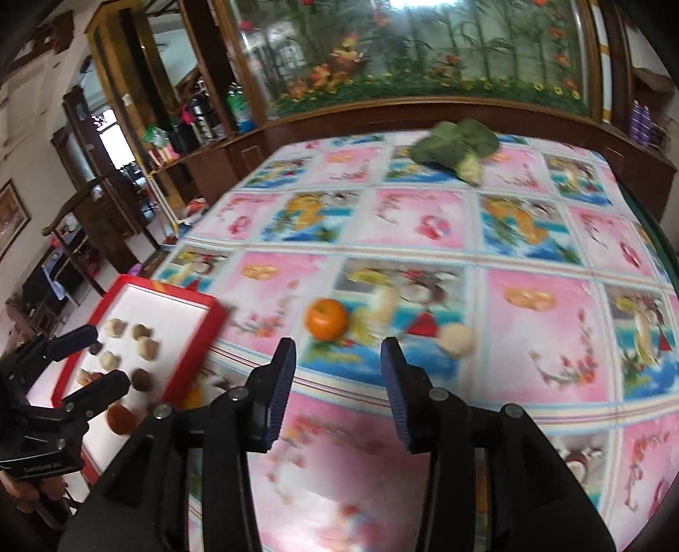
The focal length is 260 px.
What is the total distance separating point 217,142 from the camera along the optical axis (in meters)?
1.294

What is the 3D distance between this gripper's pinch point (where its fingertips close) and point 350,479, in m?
0.093

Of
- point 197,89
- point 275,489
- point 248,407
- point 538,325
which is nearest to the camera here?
point 248,407

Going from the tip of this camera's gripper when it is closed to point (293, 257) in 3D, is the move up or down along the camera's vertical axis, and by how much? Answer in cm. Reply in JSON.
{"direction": "up", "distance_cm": 6.2}

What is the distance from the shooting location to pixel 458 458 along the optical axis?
0.049 m

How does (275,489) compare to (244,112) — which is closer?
(275,489)

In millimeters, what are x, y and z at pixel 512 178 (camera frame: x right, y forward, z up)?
(273, 315, 157)

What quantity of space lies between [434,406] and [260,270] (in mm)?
263

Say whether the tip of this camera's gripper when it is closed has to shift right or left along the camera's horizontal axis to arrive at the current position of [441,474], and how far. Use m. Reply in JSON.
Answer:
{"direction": "right", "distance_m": 0.024}

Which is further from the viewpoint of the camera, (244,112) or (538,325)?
(244,112)

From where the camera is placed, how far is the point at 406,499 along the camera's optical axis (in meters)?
0.114

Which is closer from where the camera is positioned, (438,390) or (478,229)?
(438,390)

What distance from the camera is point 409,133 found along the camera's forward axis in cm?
46.1

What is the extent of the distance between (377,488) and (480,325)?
0.471ft

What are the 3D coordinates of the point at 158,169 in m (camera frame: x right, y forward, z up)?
(-1.350, 1.506, 0.833)

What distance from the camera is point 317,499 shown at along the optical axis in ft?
0.413

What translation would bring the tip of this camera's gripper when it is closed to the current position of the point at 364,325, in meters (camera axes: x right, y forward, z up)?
(0.022, 0.086, -0.001)

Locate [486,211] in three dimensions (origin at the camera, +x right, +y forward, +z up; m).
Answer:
(0.183, 0.275, 0.084)

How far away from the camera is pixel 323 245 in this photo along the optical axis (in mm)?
301

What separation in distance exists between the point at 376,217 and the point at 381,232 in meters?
0.032

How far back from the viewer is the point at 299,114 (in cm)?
113.7

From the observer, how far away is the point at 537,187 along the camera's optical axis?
28.8cm

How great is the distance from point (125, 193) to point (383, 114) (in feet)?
11.517

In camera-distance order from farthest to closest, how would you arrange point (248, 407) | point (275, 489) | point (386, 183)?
point (386, 183)
point (275, 489)
point (248, 407)

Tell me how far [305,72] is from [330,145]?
35.34 inches

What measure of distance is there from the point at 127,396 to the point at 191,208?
1.835 metres

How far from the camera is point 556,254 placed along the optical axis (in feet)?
0.670
